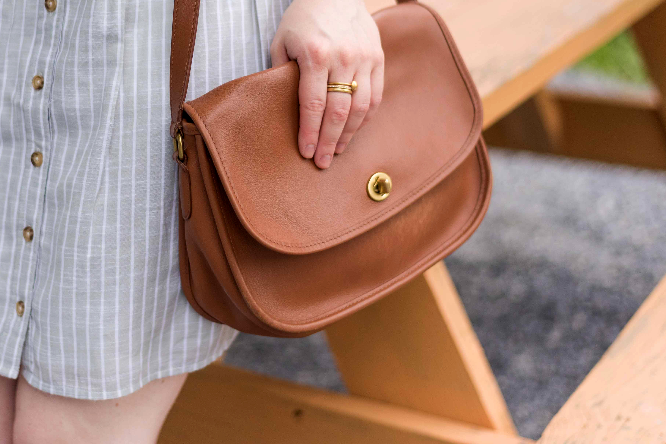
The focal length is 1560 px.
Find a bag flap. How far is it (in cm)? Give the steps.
Pixel: (382, 145)
Edges: (225, 191), (472, 83)
Apparent span = sqrt((472 - 225)^2 + (191 - 83)^2) = 270 px
Physical span ≈ 21.8 cm
Depth = focal length * physical span / apparent span = 1560 * 21.8 / 270 = 126.0 cm
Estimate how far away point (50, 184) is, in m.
1.271
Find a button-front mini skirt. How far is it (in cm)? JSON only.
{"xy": [63, 109], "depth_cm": 126.4}
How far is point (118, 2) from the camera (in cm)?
125.6
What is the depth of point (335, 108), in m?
1.229
